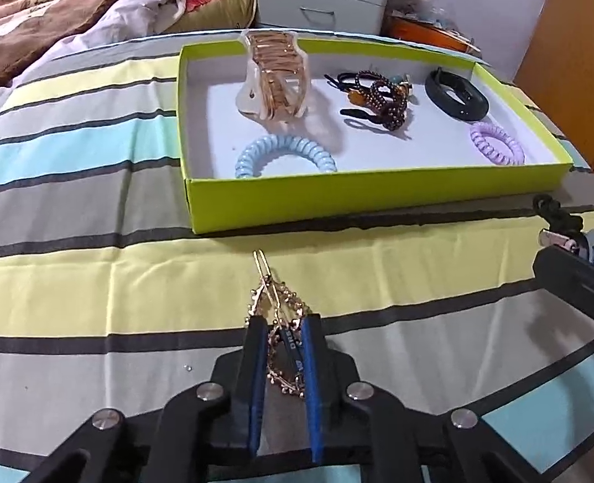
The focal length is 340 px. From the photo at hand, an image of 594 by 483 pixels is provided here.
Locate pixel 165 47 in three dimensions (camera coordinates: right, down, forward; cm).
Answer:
(-12.4, -18.5, 26.9)

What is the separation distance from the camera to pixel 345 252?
159mm

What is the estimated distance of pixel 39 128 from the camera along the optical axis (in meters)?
0.189

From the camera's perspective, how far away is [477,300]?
0.153 m

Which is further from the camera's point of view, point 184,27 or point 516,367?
point 184,27

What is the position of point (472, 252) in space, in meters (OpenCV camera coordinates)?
(0.096, 0.006, 0.170)

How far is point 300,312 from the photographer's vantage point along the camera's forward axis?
0.448ft

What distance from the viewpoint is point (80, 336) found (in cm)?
11.6

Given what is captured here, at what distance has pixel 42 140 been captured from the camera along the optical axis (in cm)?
18.0

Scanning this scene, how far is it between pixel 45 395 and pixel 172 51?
290mm

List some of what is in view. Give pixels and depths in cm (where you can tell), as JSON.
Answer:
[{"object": "blue coil tie", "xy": [284, 153]}, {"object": "lime-green tray", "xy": [343, 200], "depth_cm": 15.7}, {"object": "gold hair clip", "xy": [278, 311], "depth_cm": 13.7}, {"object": "purple coil tie", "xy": [497, 141]}, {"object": "black band", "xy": [456, 94]}]

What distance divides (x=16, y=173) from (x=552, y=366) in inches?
13.23

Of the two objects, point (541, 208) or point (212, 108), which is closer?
point (541, 208)

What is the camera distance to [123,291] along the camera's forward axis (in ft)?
0.429

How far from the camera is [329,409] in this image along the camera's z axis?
7.2cm

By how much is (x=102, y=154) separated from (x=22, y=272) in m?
0.086

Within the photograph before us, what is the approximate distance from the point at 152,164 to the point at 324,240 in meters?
0.104

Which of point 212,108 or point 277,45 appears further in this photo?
point 212,108
